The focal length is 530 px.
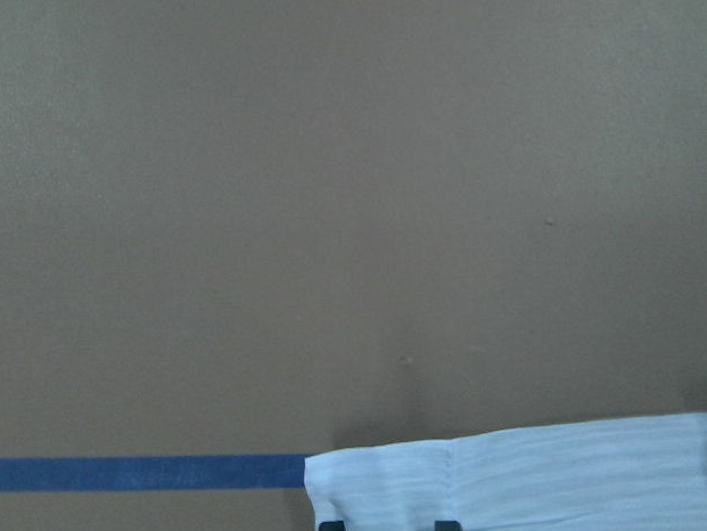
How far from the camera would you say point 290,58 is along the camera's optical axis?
0.669 ft

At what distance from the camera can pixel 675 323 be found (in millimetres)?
176

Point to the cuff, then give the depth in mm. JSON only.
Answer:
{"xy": [534, 470], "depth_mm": 160}

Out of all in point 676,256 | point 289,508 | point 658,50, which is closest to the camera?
point 289,508

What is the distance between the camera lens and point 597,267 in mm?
181

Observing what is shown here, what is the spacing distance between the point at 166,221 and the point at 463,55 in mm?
128

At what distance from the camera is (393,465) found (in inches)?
6.30

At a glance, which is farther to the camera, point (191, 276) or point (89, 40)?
point (89, 40)

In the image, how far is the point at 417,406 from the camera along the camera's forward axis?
17.0cm

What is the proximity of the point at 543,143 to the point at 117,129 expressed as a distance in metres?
0.157

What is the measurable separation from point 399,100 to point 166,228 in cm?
9.7

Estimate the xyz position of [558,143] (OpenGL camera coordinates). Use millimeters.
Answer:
(75, 45, -194)

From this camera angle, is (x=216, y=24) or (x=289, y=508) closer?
(x=289, y=508)

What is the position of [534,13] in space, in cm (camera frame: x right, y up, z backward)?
(7.1, 9.9, -20.9)

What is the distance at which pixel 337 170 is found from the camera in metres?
0.192

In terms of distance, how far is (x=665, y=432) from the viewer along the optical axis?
0.538 ft

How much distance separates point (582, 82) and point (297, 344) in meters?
0.144

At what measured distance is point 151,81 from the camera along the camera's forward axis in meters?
0.202
